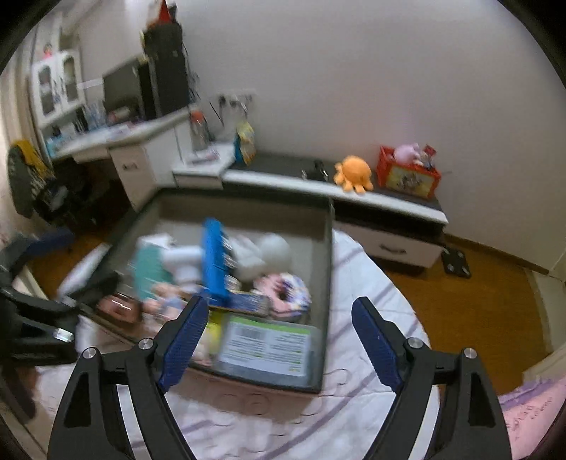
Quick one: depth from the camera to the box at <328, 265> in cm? 21.8
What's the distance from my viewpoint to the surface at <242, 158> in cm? 112.7
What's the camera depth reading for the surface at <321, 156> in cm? 119.9
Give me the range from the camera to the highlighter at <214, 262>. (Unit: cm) 20.6
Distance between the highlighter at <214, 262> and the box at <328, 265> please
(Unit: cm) 11.5
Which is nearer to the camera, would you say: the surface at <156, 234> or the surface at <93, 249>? surface at <156, 234>
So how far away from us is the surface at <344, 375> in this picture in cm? 17.9
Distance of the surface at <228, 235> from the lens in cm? 31.0
